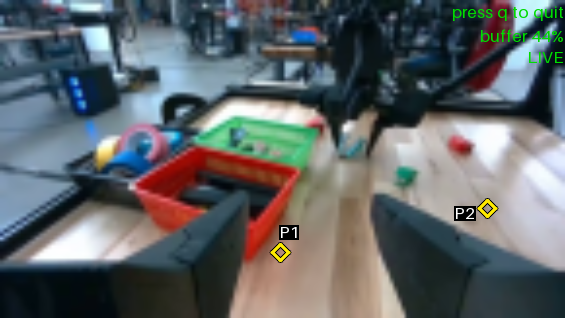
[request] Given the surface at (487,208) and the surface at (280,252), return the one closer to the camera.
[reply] The surface at (280,252) is nearer the lens.
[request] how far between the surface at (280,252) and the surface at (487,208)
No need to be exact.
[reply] About 26 centimetres, straight-line.
